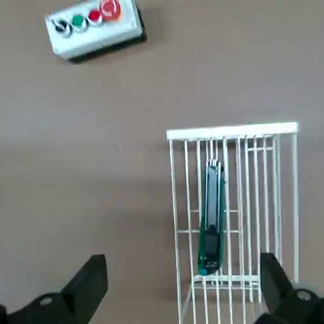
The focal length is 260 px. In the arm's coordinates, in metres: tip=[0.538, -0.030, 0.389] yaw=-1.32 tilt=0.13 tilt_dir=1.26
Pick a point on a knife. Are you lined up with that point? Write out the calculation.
Knife: at (212, 216)
Going straight down, the gripper lands at: (212, 192)
Offset right in the image ≈ 0.000 m
Offset up in the image ≈ -0.034 m
Image right, in the arm's axes = (cos(yaw), sin(yaw)) = (cos(-1.32), sin(-1.32)) = (0.248, -0.969)
Image up, in the arm's axes = (-sin(yaw), cos(yaw)) = (0.969, 0.248)
Move = offset right · image right + offset up · image up = 0.000 · (0.248, -0.969) + (-0.034) · (0.969, 0.248) = (-0.033, -0.008) m
Goal = tip + move = (0.538, -0.030) + (-0.033, -0.008) = (0.505, -0.038) m
Length of the move = √((-0.033)² + (-0.008)²) = 0.034 m
Lined up (within 0.02 m)? 0.034 ≥ 0.02, so no
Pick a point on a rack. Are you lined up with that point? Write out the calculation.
Rack: at (233, 130)
Going straight down, the gripper lands at: (212, 192)
Offset right in the image ≈ 0.030 m
Offset up in the image ≈ 0.089 m
Image right, in the arm's axes = (cos(yaw), sin(yaw)) = (cos(-1.32), sin(-1.32)) = (0.248, -0.969)
Image up, in the arm's axes = (-sin(yaw), cos(yaw)) = (0.969, 0.248)
Move = offset right · image right + offset up · image up = 0.030 · (0.248, -0.969) + 0.089 · (0.969, 0.248) = (0.094, -0.007) m
Goal = tip + move = (0.538, -0.030) + (0.094, -0.007) = (0.632, -0.037) m
Length of the move = √(0.094² + (-0.007)²) = 0.094 m
Lined up (within 0.02 m)? 0.094 ≥ 0.02, so no
